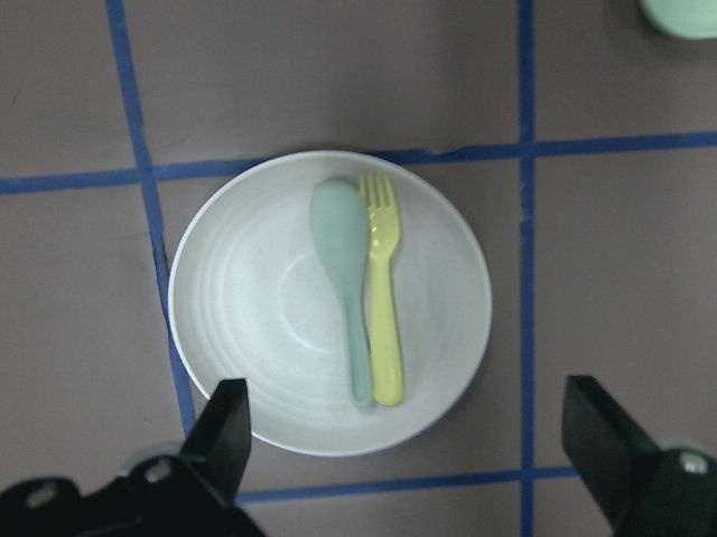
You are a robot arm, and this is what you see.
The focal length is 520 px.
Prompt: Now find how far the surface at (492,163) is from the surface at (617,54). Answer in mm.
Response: around 99 mm

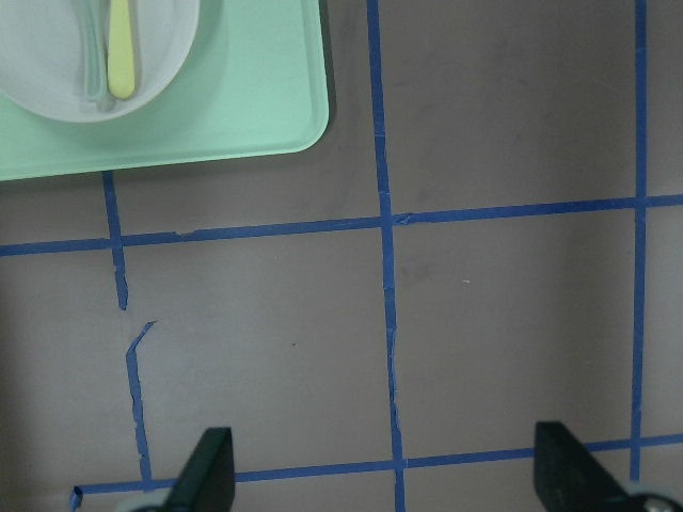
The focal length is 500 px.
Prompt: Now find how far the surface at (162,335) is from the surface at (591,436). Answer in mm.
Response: around 432 mm

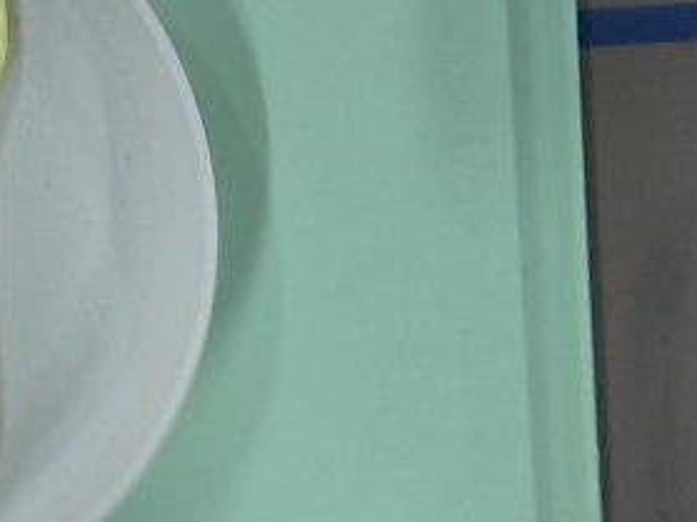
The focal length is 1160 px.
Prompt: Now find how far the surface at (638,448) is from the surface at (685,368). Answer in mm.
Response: around 26 mm

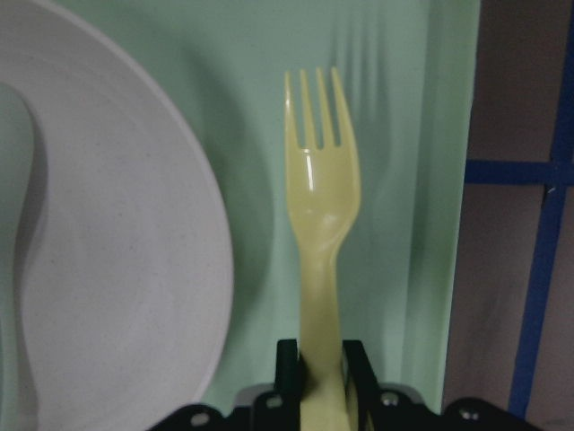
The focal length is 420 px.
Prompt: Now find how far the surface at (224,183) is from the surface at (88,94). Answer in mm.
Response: around 61 mm

